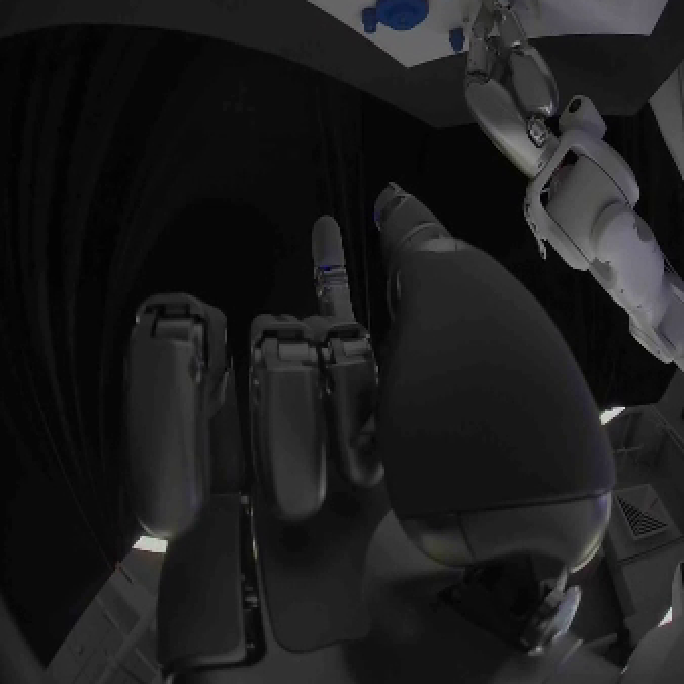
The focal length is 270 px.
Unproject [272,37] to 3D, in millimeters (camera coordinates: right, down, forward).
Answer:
(-112, -319, 267)

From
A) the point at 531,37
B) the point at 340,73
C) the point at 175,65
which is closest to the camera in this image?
the point at 531,37

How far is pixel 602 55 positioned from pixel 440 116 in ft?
1.554

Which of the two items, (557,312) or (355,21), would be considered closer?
(355,21)

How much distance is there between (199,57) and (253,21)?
1.648 ft

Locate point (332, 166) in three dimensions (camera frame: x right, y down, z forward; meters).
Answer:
(-0.042, -0.462, 0.829)

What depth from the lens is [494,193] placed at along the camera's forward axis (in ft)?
2.834

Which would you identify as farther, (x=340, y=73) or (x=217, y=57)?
(x=217, y=57)

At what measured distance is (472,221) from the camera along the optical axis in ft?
2.983

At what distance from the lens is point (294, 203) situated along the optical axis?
82.0 centimetres

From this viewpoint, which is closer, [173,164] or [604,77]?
[604,77]

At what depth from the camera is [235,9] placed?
202mm

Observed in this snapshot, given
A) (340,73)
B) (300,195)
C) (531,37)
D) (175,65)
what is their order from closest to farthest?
1. (531,37)
2. (340,73)
3. (175,65)
4. (300,195)

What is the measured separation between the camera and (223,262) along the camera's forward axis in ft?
2.470

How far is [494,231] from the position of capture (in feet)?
2.966

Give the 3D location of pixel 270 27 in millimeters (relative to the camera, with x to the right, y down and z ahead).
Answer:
(-109, -310, 245)

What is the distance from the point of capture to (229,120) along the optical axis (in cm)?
63.8

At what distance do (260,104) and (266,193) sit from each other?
0.217 metres

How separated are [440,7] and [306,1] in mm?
158

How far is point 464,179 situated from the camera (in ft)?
2.921

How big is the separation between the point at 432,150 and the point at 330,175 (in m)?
0.420

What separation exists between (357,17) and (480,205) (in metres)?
0.853

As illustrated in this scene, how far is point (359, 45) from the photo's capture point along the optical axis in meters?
0.300
